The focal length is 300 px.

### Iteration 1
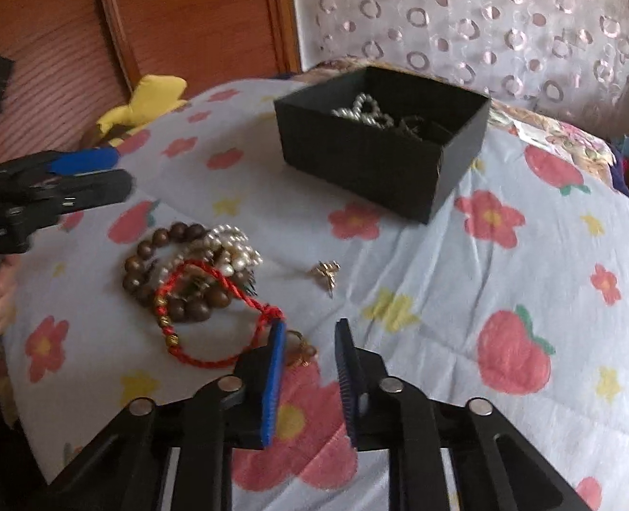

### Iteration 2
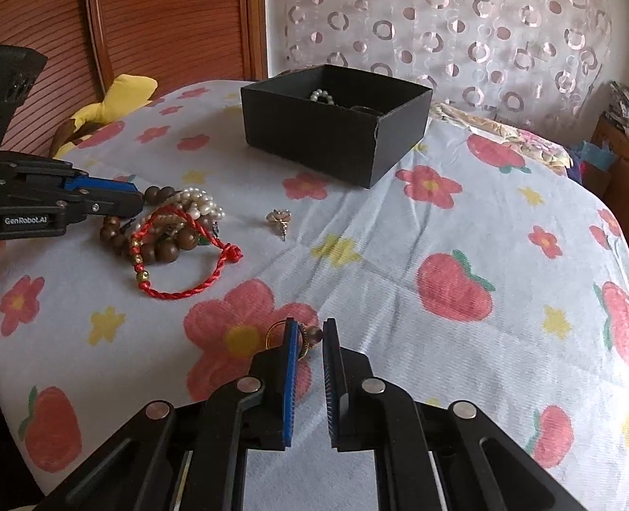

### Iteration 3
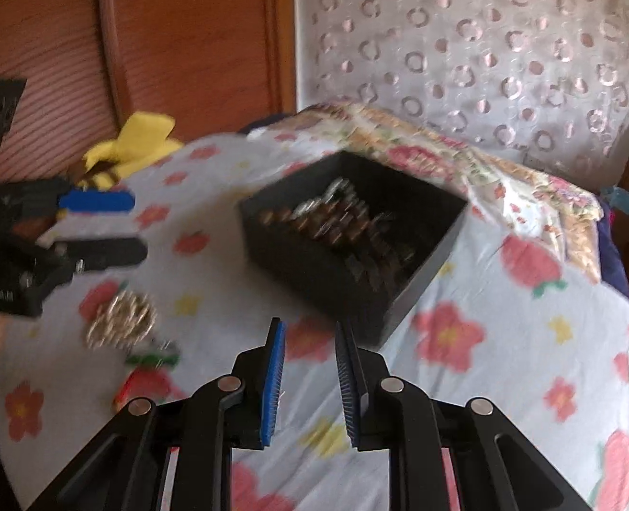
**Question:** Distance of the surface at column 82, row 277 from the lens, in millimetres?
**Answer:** 219 mm.

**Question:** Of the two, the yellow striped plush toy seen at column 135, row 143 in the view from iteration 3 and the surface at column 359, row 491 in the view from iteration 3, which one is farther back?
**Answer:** The yellow striped plush toy seen at column 135, row 143 in the view from iteration 3.

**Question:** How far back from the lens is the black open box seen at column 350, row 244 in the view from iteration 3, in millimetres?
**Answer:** 216 mm.

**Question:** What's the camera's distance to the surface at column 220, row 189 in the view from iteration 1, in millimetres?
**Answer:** 221 mm.

